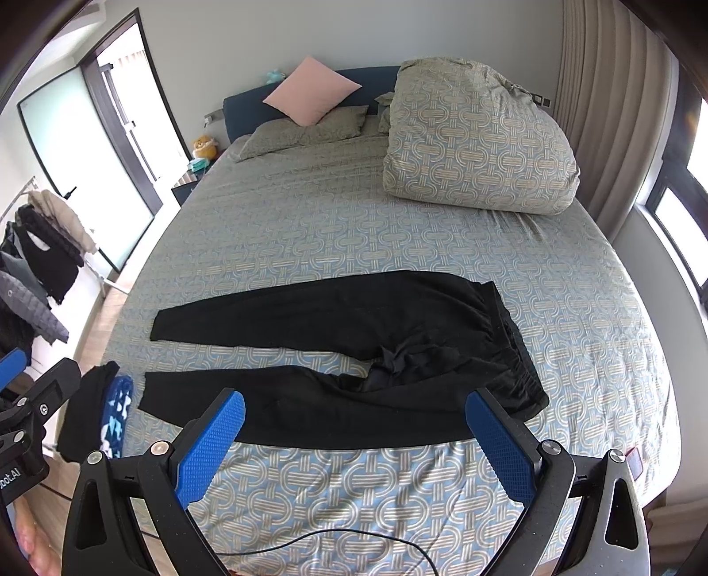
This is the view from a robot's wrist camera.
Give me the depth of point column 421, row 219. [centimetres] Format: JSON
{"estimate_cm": 74.9}
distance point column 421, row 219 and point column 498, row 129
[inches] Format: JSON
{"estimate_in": 14.3}
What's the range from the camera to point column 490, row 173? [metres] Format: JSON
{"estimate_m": 0.619}
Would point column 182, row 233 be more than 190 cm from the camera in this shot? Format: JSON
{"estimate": false}
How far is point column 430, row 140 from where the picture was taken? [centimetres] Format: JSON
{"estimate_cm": 61.5}
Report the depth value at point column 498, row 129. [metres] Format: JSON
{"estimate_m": 0.536}
